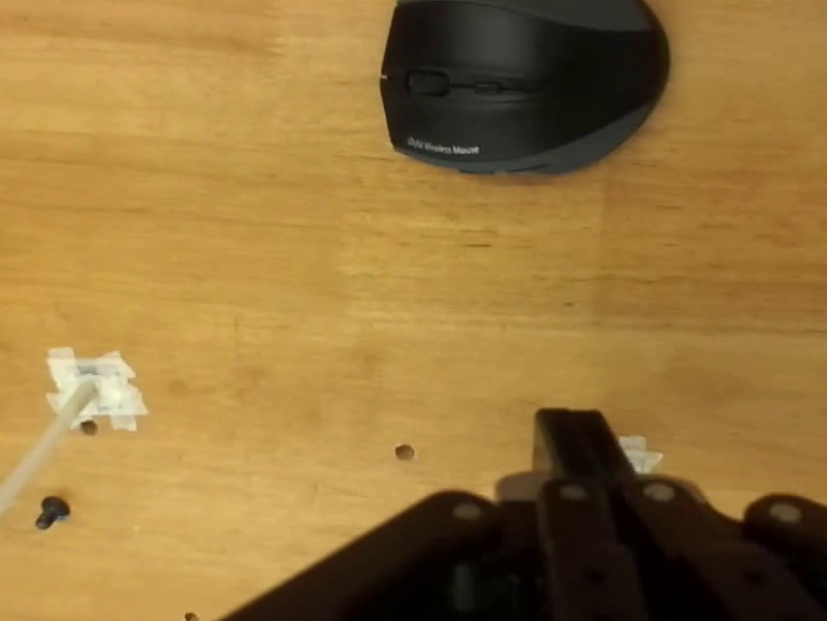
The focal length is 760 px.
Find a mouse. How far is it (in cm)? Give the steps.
Position in the image: (525, 88)
Endpoints: (380, 87), (665, 87)
Apparent span = 665 - 380 = 285 px
Actual span: about 10.4 cm
Depth = focal length * actual span / apparent span = 760 * 10.4 / 285 = 27.7 cm
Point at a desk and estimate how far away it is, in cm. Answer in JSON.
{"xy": [745, 268], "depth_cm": 31.5}
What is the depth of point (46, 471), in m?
0.398
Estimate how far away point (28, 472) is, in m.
0.322
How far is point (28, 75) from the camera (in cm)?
30.2
